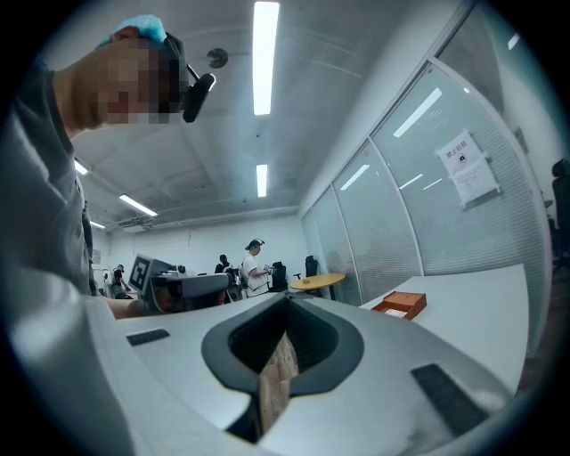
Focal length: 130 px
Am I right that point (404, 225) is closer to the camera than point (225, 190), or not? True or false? true
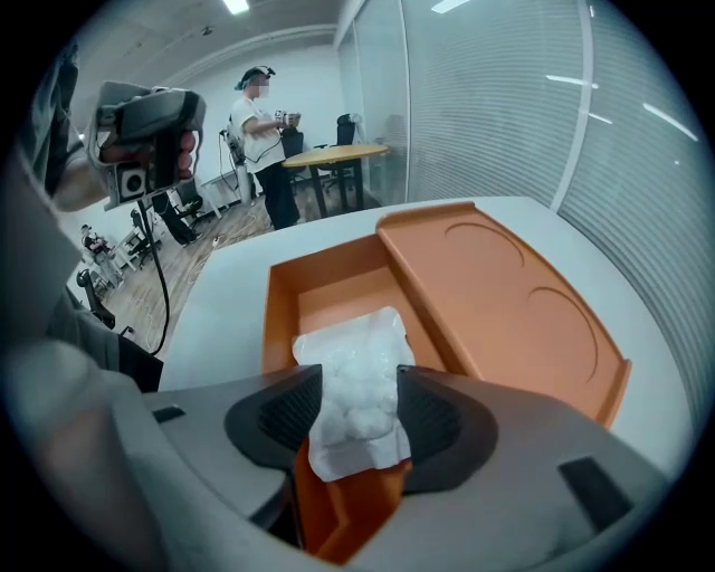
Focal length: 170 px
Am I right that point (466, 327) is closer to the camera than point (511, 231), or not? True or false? true
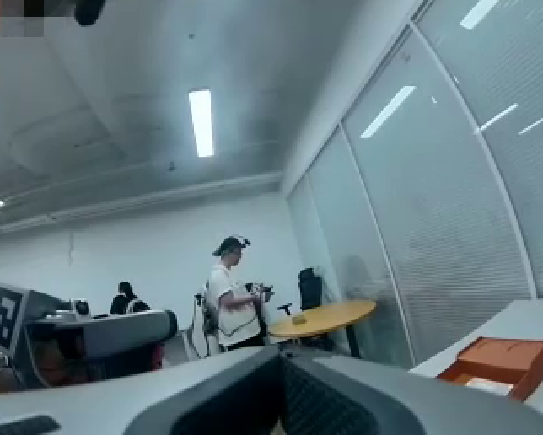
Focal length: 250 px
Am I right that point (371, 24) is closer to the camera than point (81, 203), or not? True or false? true
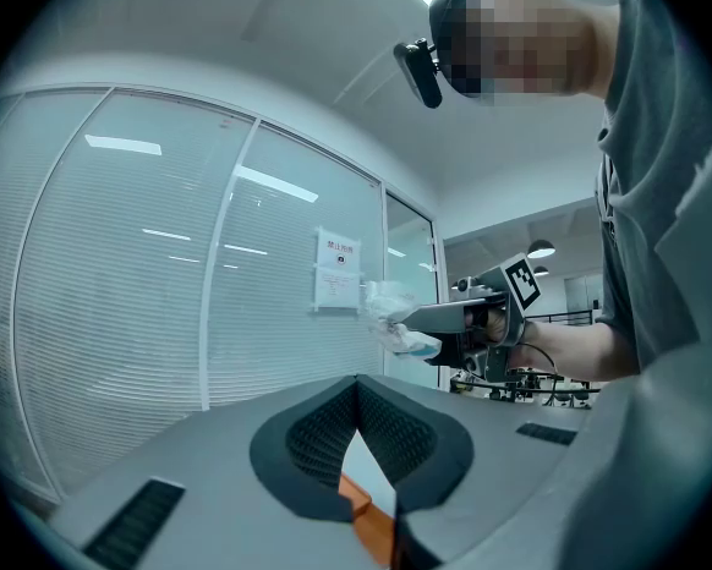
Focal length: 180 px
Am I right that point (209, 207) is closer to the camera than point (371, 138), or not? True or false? true
